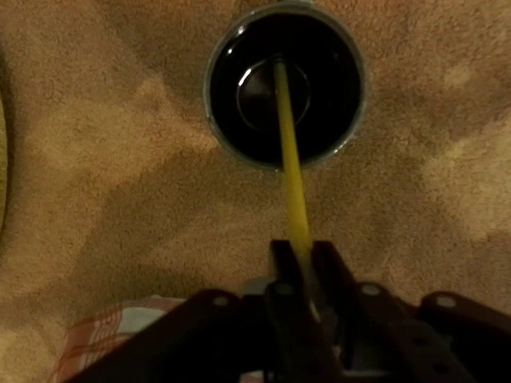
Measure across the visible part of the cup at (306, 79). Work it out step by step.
True size ≈ 7.2 cm
Endpoints: (206, 111), (361, 62)
Apparent size = √((361 − 206)² + (111 − 62)²) = 163 px
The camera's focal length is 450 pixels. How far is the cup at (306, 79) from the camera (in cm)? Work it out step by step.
Distance = focal length × true size / apparent size = 450 × 7.2 / 163 = 19.9 cm
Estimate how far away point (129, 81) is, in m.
0.291
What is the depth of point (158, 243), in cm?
31.5
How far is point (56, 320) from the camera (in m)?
0.333
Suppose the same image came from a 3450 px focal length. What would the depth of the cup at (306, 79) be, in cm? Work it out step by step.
Distance = focal length × true size / apparent size = 3450 × 7.2 / 163 = 152.4 cm
